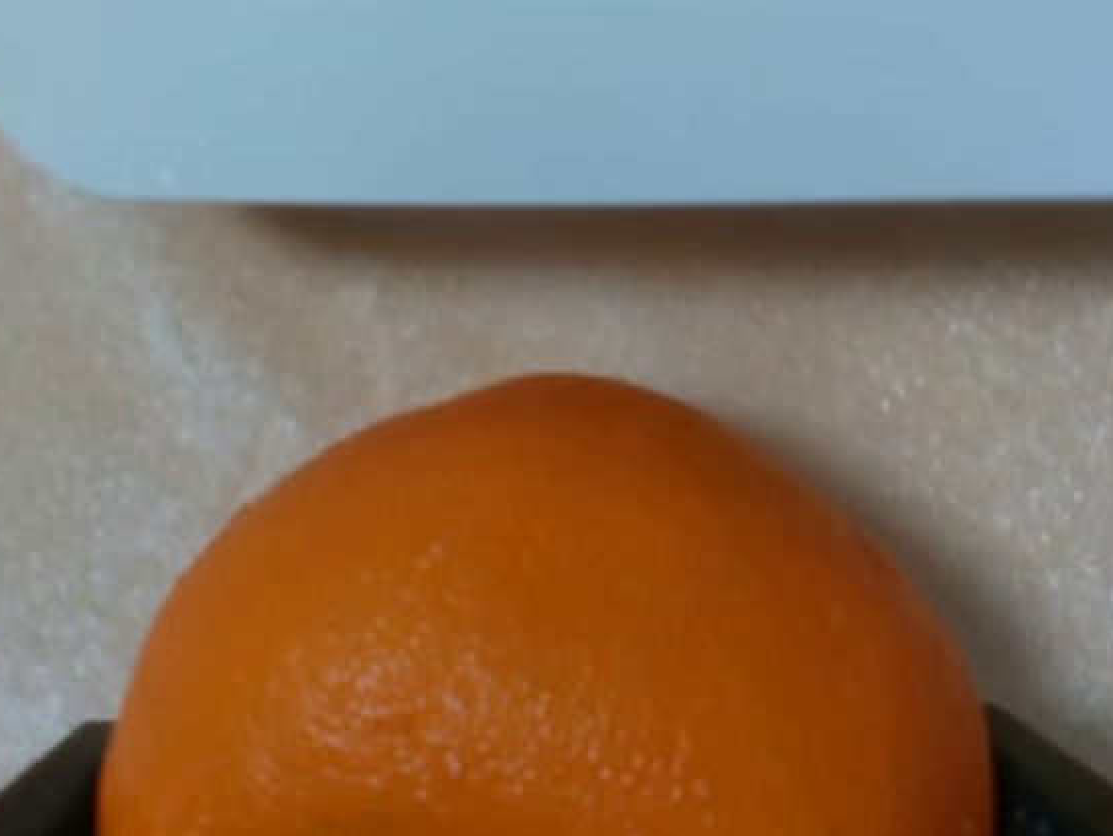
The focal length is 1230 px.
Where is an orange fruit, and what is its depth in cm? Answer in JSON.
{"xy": [538, 688], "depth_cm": 7.9}
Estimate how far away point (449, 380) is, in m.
0.133
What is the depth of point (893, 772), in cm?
8.2
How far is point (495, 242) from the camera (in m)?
0.127
